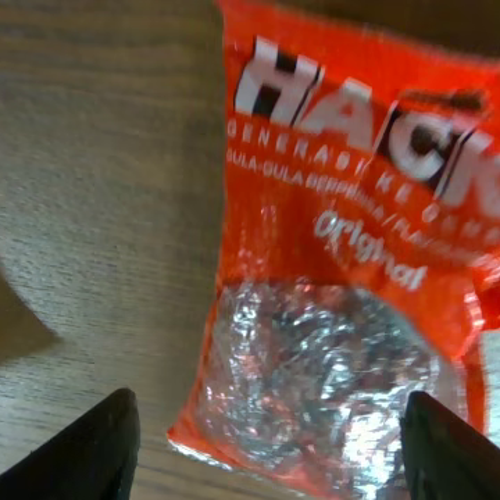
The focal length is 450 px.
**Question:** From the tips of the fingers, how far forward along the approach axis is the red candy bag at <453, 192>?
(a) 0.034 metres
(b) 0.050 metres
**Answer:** (a)

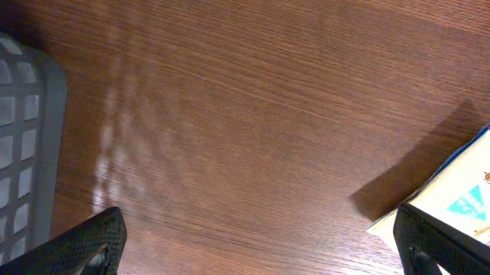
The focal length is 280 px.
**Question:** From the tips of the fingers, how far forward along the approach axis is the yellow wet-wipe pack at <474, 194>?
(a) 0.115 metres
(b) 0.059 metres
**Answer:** (a)

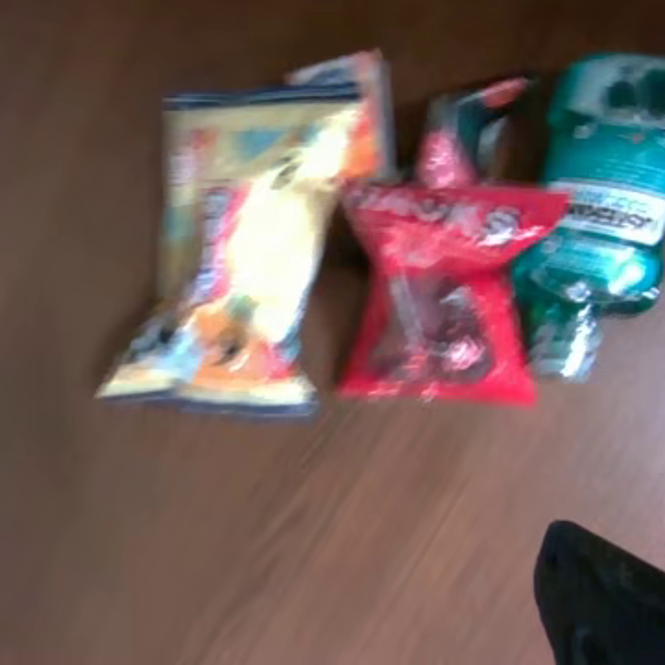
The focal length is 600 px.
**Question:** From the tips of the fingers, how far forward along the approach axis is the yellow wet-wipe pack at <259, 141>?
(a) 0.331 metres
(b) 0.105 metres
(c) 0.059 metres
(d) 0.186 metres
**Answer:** (a)

